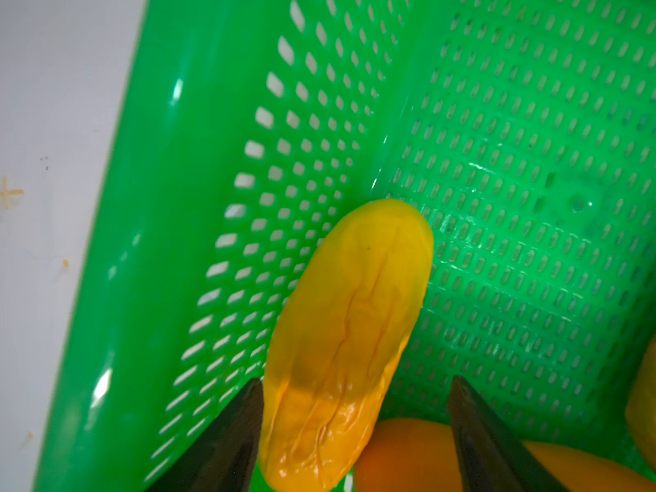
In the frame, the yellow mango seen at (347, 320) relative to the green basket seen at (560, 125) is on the left.
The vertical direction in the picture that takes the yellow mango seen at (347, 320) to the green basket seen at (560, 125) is up.
